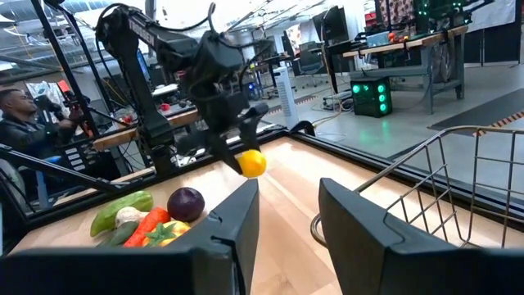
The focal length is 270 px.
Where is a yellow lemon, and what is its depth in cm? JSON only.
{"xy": [251, 160], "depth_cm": 46.2}
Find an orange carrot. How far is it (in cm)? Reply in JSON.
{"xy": [157, 216], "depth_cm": 47.8}
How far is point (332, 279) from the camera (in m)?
0.288
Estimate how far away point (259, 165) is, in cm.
46.4
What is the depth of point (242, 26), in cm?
526.9
